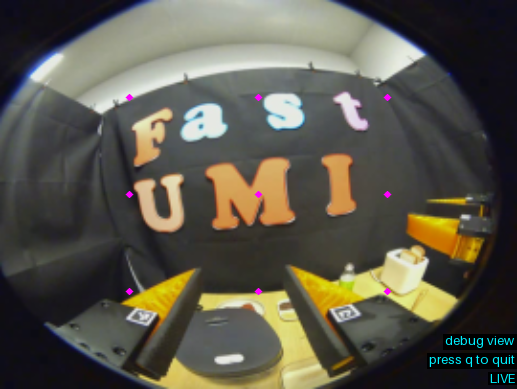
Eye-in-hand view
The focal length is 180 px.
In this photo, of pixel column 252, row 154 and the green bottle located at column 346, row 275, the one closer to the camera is the green bottle located at column 346, row 275.
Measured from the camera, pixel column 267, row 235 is 0.743 metres away.
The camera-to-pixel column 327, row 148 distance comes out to 0.734 metres.
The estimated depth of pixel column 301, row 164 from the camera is 0.736 metres.
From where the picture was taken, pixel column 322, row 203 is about 0.737 metres away.
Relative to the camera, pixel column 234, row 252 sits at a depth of 0.746 metres.
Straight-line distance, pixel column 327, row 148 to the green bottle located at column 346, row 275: 0.611 metres.
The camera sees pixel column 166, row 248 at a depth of 0.763 metres.
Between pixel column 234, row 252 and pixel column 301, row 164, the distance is 0.542 metres.
